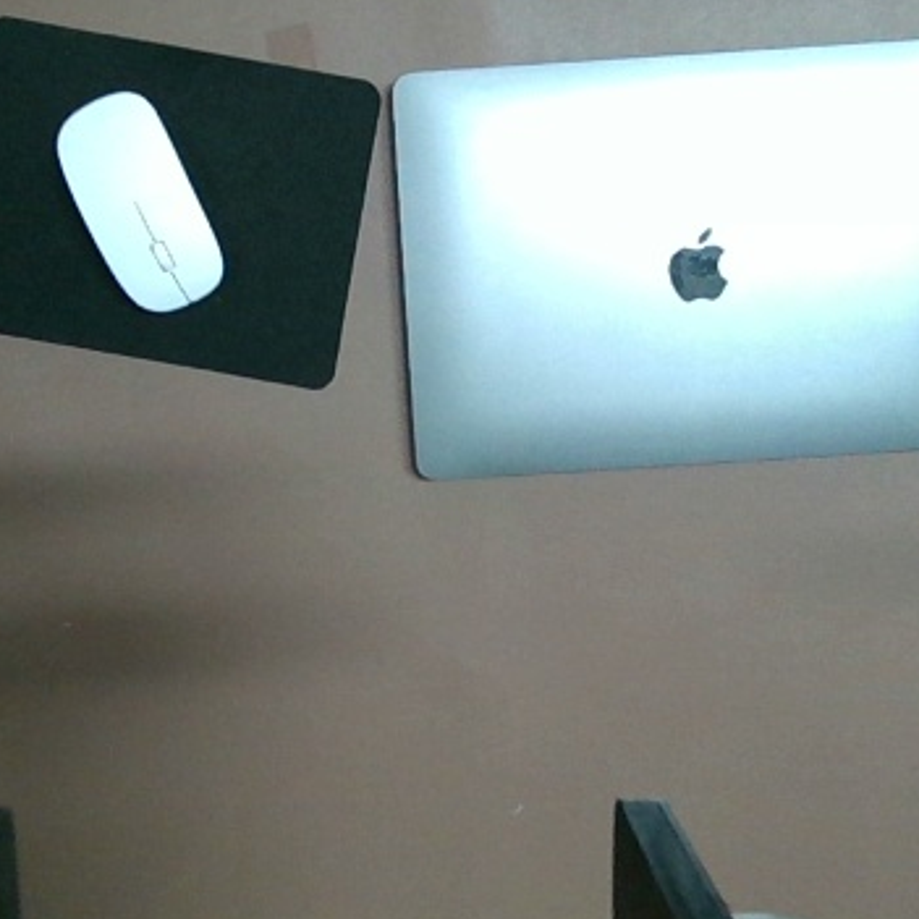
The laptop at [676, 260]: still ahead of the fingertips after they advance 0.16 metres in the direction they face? yes
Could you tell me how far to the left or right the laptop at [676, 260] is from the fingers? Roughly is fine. right 16 centimetres
